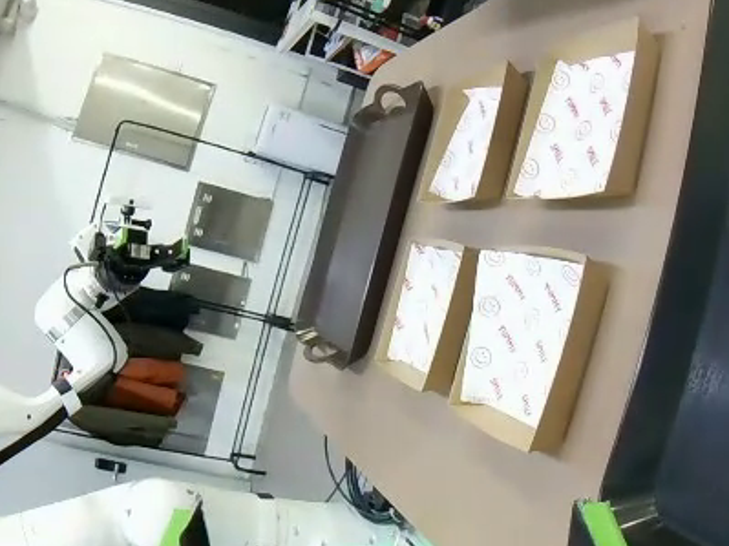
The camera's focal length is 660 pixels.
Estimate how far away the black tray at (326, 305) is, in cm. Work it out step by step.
True span ≈ 41.4 cm
Opposite edges: (325, 360), (399, 89)
Span in pixels = √((399 − 325)² + (360 − 89)²) = 281 px
Distance from the camera = focal length × true span / span in pixels = 660 × 41.4 / 281 = 97.2 cm
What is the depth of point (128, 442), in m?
3.904
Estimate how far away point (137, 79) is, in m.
3.769
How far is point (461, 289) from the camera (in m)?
0.620
